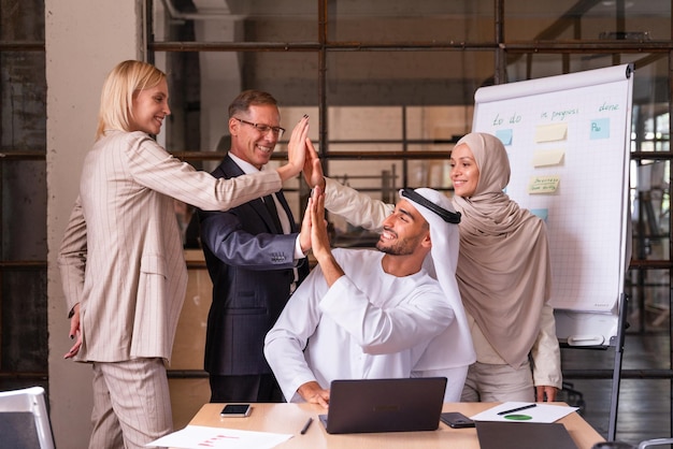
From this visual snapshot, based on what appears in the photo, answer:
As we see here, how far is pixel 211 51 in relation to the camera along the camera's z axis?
411 centimetres

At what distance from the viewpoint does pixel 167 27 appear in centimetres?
406

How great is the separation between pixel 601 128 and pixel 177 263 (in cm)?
167

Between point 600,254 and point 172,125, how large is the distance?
1942 mm

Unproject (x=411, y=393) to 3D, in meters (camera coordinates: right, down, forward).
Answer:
(0.18, 0.40, 2.14)

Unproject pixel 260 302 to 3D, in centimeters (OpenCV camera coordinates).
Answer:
(-26, 27, 310)

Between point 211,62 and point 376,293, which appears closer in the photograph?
point 376,293

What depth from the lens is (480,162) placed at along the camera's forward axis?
316 centimetres

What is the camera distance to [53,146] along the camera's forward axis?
389cm

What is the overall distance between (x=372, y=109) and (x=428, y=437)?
7.27 feet

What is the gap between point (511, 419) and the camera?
2.29 metres

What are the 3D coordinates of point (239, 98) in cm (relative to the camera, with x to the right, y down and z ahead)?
(-34, -45, 321)

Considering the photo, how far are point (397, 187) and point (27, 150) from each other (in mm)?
1661

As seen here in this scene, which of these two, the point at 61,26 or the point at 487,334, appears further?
the point at 61,26

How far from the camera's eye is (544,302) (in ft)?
10.6

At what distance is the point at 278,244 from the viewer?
2.92 meters

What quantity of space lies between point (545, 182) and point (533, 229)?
0.43 metres

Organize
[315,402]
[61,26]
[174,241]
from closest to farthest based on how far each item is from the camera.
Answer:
[315,402], [174,241], [61,26]

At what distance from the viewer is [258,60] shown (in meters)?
4.12

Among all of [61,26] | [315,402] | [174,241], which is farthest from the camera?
[61,26]

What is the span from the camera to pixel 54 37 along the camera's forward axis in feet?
12.8

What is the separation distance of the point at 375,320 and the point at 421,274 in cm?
39

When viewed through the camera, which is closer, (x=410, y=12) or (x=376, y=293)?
(x=376, y=293)
